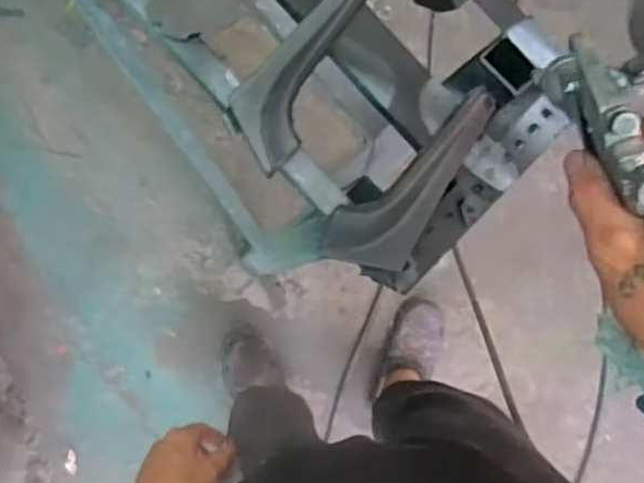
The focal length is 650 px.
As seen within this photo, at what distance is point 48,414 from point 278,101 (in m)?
0.943

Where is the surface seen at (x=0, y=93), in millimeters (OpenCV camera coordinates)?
(-624, -287, 1194)

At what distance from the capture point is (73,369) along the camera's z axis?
48.68 inches

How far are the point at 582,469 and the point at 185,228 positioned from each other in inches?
38.23

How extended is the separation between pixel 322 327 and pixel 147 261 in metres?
0.368

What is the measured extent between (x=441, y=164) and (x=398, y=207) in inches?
2.20

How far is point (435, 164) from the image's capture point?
0.604 meters

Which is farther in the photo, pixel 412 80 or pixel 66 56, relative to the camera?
pixel 66 56

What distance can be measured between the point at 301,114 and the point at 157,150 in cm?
30.6

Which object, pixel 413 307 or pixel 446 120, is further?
pixel 413 307

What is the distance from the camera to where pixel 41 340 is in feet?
4.018

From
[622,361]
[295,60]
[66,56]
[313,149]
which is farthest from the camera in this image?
[313,149]

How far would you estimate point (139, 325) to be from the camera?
1.259 m

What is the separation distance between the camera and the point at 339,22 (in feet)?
1.926

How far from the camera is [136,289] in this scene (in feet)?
4.124

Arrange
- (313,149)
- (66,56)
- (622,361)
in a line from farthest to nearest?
1. (313,149)
2. (66,56)
3. (622,361)

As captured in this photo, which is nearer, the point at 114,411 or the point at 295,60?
the point at 295,60

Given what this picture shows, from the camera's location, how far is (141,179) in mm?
1242

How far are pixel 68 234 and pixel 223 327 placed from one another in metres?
0.358

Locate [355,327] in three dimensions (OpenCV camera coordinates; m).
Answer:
(0.061, 0.169, 1.294)

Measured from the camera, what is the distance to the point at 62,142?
4.032 ft

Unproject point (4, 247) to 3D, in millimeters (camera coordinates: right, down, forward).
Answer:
(-620, 12, 1204)

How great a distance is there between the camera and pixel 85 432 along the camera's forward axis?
4.052 feet
